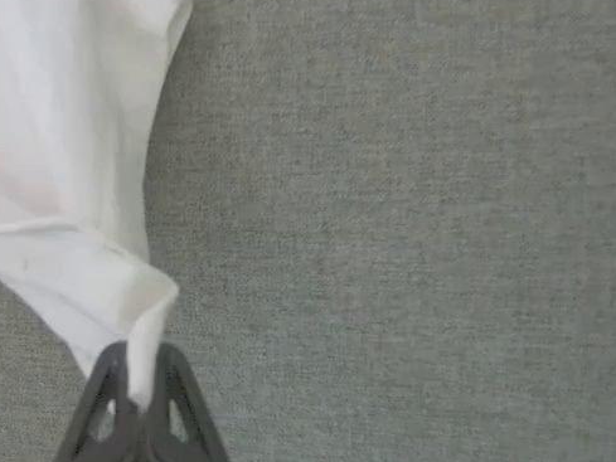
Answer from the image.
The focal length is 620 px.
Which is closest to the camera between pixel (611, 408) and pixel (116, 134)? pixel (116, 134)
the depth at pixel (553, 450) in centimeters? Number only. 15.6
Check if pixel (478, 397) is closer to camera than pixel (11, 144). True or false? false
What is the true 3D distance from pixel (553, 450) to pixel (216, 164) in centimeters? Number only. 10.3
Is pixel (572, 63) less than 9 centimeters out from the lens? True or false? false
